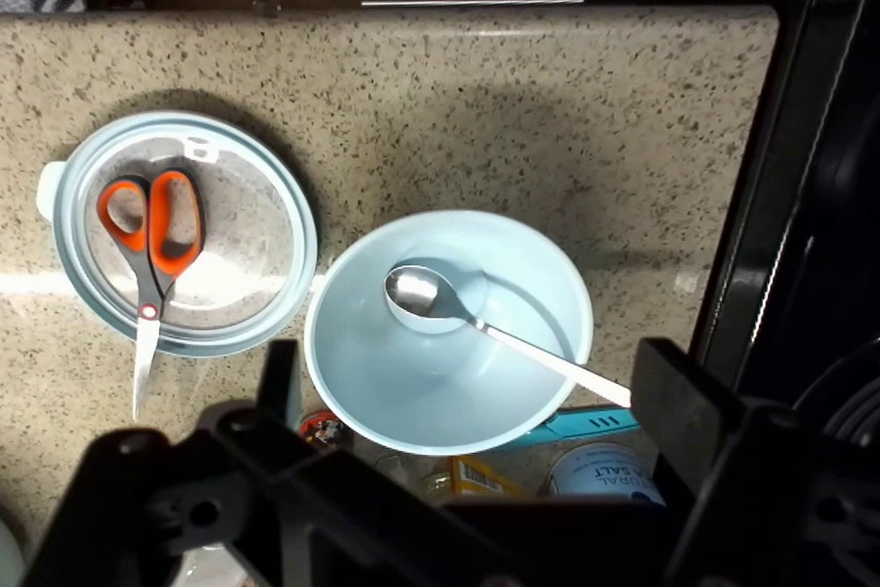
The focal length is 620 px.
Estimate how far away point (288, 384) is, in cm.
13.3
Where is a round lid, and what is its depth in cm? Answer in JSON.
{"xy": [236, 296], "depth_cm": 47.4}
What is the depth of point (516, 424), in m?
0.420
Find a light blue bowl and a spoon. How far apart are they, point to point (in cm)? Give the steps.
Light blue bowl: pixel (438, 392), depth ~ 46.0 cm
Spoon: pixel (420, 291), depth ~ 45.0 cm
Difference across the image ~ 7.7 cm
Depth difference = 46.0 - 45.0 = 1.0 cm
Straight-line distance = sqrt(difference across the image**2 + depth difference**2) = sqrt(7.7**2 + 1.0**2) = 7.8 cm
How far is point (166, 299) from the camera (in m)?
0.476
